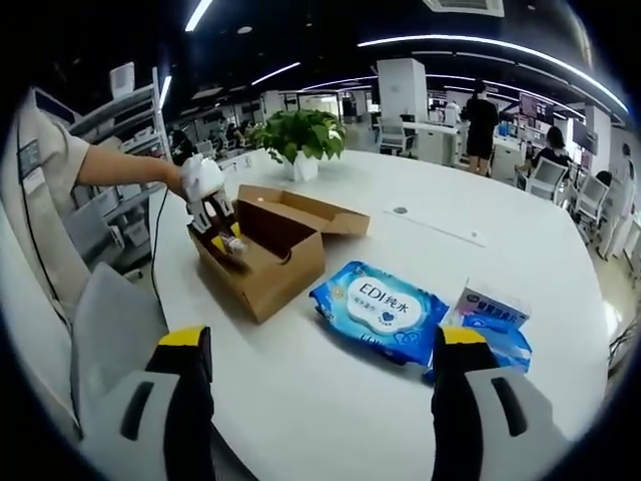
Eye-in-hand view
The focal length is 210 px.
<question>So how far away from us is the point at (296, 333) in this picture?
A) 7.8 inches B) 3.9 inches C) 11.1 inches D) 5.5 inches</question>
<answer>C</answer>
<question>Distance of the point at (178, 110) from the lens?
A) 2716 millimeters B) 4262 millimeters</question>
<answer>B</answer>
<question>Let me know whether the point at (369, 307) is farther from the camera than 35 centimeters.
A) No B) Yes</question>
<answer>A</answer>
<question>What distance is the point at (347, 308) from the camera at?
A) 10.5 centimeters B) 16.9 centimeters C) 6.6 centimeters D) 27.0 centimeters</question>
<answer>D</answer>
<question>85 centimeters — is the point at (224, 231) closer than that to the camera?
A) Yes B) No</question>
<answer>A</answer>
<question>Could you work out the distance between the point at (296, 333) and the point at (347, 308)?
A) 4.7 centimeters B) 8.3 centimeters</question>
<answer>B</answer>
